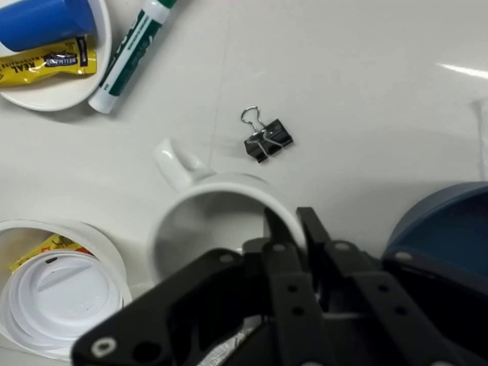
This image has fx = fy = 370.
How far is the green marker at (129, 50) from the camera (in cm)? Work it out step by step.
Physical size ≈ 1.7 cm
Edge pixels: (120, 45), (141, 58)
Apparent size = √((141 - 120)² + (58 - 45)²) = 25 px
Depth = focal length × physical size / apparent size = 370 × 1.7 / 25 = 25.2 cm
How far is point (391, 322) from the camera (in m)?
0.085
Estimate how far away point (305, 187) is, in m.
0.308
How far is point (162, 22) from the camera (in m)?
0.261
